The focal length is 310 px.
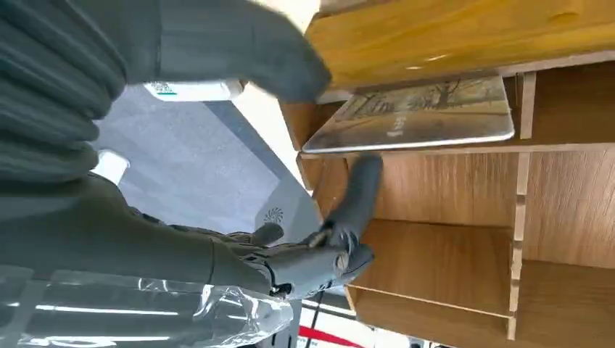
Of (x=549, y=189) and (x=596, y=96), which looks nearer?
(x=596, y=96)

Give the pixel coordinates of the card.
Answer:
[420, 117]

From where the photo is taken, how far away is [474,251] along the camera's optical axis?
0.186 metres

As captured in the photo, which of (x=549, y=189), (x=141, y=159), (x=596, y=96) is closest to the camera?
(x=596, y=96)

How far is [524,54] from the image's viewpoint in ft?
0.324

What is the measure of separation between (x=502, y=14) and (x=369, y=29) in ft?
0.182

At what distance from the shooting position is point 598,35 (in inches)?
3.57

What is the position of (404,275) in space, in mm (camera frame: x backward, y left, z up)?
(-196, -60, -62)

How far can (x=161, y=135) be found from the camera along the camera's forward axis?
2.131 meters

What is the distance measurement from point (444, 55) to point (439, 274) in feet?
0.426

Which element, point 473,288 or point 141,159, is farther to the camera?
point 141,159

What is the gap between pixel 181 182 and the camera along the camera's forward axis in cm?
282.8

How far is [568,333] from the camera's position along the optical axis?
0.165m

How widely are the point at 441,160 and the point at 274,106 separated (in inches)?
5.64

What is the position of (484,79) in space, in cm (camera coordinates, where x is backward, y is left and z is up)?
(-10.3, -5.9, 3.2)

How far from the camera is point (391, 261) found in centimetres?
20.5

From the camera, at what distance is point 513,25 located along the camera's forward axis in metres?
0.105

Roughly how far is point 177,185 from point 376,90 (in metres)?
3.087
